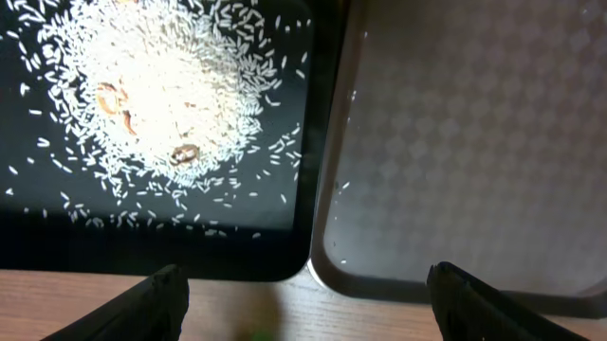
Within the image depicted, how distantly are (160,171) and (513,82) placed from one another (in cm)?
25.1

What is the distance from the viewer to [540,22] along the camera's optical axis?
19.9 centimetres

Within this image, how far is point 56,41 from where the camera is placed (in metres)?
0.184

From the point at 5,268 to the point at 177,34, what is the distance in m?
0.176

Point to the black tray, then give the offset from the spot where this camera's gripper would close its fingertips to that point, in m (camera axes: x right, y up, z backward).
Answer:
(270, 256), offset (-0.025, -0.030, -0.133)

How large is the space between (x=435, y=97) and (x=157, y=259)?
0.219 m

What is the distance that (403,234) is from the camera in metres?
0.240

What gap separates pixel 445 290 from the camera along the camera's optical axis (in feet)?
0.276

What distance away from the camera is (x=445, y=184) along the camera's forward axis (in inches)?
9.04

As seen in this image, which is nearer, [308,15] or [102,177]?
[308,15]

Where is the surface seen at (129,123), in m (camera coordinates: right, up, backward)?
(-0.115, 0.031, -0.200)

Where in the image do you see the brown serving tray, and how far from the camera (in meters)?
(474, 123), 0.217 meters

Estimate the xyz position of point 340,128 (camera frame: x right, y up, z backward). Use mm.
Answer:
(24, 29, -211)

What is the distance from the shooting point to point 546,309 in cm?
26.8

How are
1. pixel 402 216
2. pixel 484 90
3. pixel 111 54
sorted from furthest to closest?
pixel 402 216, pixel 484 90, pixel 111 54

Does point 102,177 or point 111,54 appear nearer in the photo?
point 111,54

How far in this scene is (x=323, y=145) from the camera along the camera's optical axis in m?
0.214

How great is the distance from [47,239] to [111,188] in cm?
5.7

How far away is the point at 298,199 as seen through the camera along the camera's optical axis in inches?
8.89
